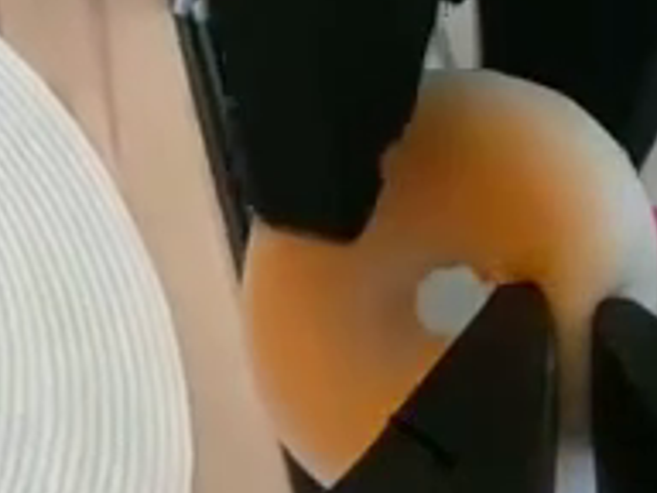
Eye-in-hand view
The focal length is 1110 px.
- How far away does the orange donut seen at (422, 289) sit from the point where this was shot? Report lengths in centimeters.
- Around 11.3 centimeters.
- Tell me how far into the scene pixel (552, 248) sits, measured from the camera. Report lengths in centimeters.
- About 10.6 centimeters from the camera.
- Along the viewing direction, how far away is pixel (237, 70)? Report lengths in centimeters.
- The depth is 10.1 centimeters.
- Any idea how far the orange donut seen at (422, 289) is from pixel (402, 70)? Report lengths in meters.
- Around 0.026 meters.
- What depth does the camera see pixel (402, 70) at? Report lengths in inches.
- About 3.8 inches.
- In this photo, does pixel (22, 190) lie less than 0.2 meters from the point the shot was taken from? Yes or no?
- no
